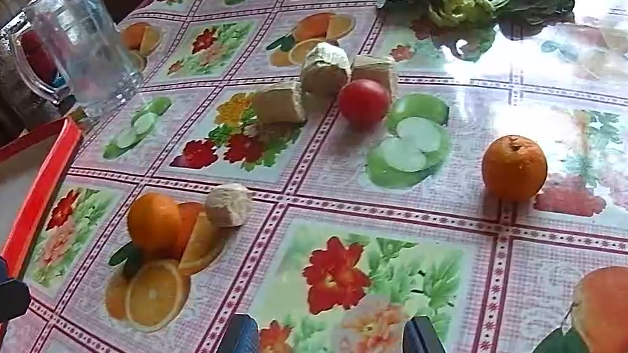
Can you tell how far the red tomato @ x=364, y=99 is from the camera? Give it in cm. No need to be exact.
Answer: 25 centimetres
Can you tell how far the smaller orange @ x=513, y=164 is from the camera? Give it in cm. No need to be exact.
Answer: 19 centimetres
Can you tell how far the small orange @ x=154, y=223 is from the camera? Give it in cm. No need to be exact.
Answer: 23 centimetres
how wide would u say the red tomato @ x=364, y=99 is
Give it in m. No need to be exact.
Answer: 0.03 metres
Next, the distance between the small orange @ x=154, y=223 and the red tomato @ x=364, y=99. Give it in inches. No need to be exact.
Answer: 6 inches
